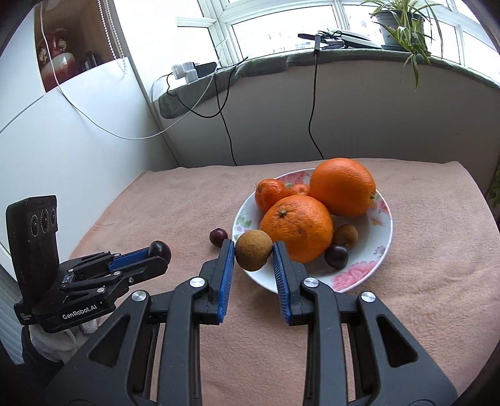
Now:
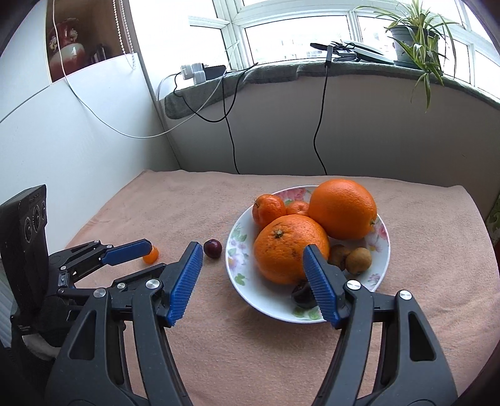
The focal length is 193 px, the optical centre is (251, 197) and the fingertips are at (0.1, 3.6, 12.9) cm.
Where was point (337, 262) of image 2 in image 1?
[341, 236]
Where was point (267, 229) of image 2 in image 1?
[271, 210]
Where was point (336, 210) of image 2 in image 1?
[336, 186]
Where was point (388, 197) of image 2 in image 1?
[386, 175]
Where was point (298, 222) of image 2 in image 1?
[301, 201]
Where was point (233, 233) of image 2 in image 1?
[238, 220]
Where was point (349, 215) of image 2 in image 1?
[349, 191]
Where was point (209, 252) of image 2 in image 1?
[215, 241]
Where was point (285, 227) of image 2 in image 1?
[288, 206]
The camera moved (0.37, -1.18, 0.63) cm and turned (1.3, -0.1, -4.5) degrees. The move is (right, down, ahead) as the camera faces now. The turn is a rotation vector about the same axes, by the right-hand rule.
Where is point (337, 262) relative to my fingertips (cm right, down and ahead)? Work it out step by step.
Same point in image 1: (341, 236)
Lens distortion: too large to triangulate
Depth ≈ 16.6 cm
Right of the camera ≈ 8.4 cm
Down from the camera ≈ 6.4 cm
From the fingertips = (right, down, depth) − fingertips = (8.4, 6.4, 16.6) − (0.1, 3.6, 12.9) = (8.3, 2.8, 3.7) cm
Is that point where the fingertips would close? no
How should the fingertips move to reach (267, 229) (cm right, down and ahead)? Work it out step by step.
Same point in image 1: (271, 210)
Lens distortion: small
Corrected for the turn = (271, 210) rotated by (-1.3, 0.1, 4.5) degrees = (270, 216)
Shift in y = 216 − 229 = -13 px
Pixels from centre = 216 − 197 = 19 px
Depth = (focal length × move down − pixels from centre × move ahead) ÷ shift = (193 × (-1.18) − 19 × 0.63) ÷ (-13) = (-227.74 − 11.97) ÷ (-13) = -239.71 ÷ (-13) = 18.4 cm
Right of the camera = (x − centre x) × depth ÷ focal length = (267 − 251) × 18.4 ÷ 193 = 1.5 cm
Down from the camera = (y − centre y) × depth ÷ focal length = (229 − 197) × 18.4 ÷ 193 = 3.1 cm
From the fingertips = (right, down, depth) − fingertips = (1.5, 3.1, 18.4) − (0.1, 3.6, 12.9) = (1.4, -0.5, 5.5) cm
Is that point where the fingertips would close? no
